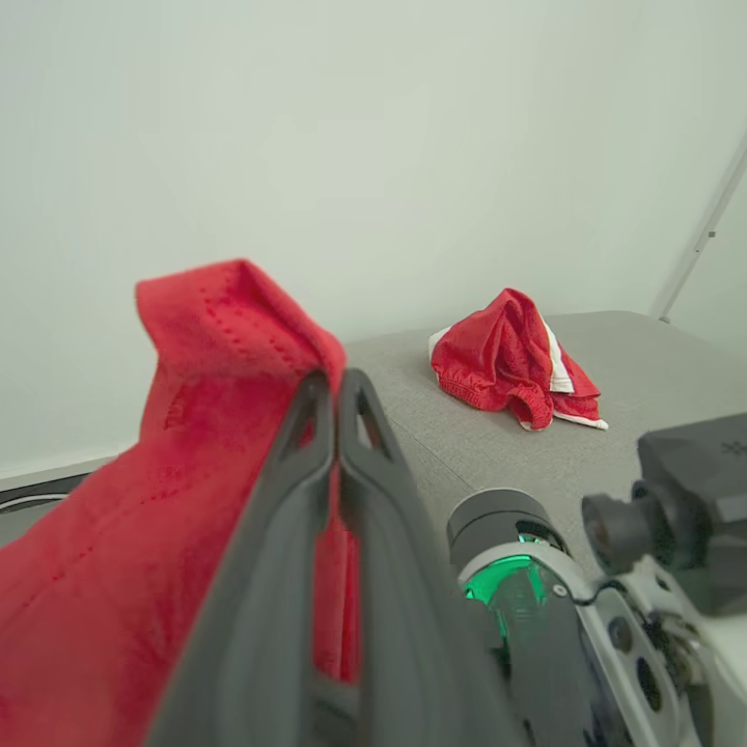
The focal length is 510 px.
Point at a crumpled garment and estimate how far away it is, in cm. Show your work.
Position in the image: (503, 363)
Edge pixels: (483, 410), (564, 351)
Span in the image = sqrt((564 - 483)**2 + (410 - 351)**2) = 100 px
Actual span ~ 10.5 cm
Depth = focal length * actual span / span in the image = 510 * 10.5 / 100 = 53.5 cm
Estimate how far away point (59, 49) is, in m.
0.453
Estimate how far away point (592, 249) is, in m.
1.176
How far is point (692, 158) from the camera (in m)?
1.190
